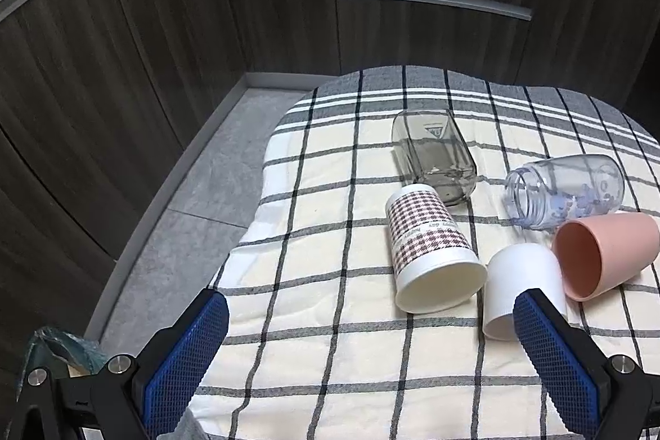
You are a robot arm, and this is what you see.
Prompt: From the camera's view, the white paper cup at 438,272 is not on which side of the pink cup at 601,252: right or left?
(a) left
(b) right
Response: b

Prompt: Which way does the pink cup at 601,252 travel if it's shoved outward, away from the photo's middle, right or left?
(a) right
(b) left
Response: a

